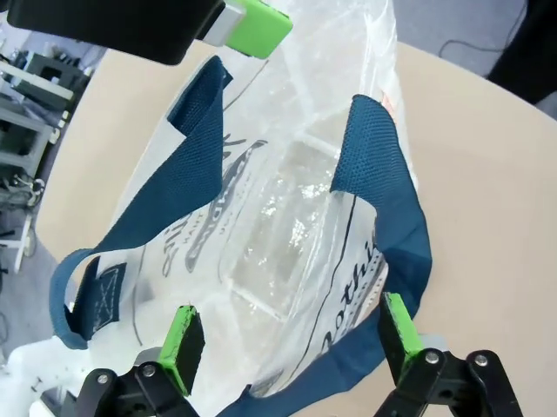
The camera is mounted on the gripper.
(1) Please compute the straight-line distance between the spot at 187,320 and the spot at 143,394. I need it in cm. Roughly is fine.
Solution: 4
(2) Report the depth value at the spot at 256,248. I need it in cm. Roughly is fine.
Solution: 42
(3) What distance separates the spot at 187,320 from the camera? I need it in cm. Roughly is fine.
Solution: 12
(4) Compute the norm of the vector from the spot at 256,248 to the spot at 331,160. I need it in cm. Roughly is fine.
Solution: 15
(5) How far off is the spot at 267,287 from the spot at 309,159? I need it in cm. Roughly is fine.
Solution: 18
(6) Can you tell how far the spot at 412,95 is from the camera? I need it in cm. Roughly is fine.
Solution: 35
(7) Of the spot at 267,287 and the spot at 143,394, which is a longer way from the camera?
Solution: spot at 267,287
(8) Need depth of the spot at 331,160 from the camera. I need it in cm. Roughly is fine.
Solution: 40
